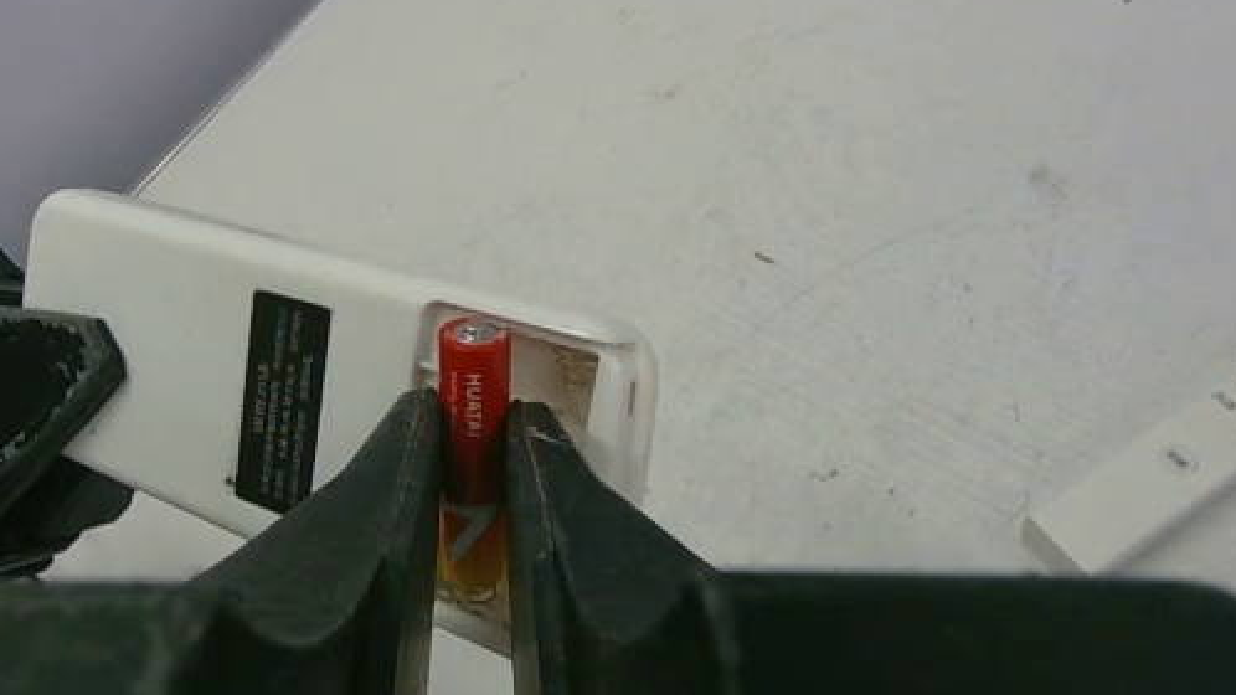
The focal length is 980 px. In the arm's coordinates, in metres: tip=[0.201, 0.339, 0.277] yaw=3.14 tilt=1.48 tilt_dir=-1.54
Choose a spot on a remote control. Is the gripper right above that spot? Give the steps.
Remote control: at (261, 378)
Where the gripper would land: (472, 422)
Gap right in the image ≈ -0.041 m
Gap up in the image ≈ 0.018 m
Image right, in the arm's axes = (cos(yaw), sin(yaw)) = (cos(3.14), sin(3.14)) = (-1.000, 0.002)
Image up, in the arm's axes = (-sin(yaw), cos(yaw)) = (-0.002, -1.000)
Move = gap right × image right + gap up × image up = -0.041 × (-1.000, 0.002) + 0.018 × (-0.002, -1.000) = (0.041, -0.018) m
New position = tip + move = (0.201, 0.339) + (0.041, -0.018) = (0.242, 0.321) m
Length of the move = √(0.041² + (-0.018)²) = 0.045 m
Lined up (within 0.02 m)? 0.045 ≥ 0.02, so no
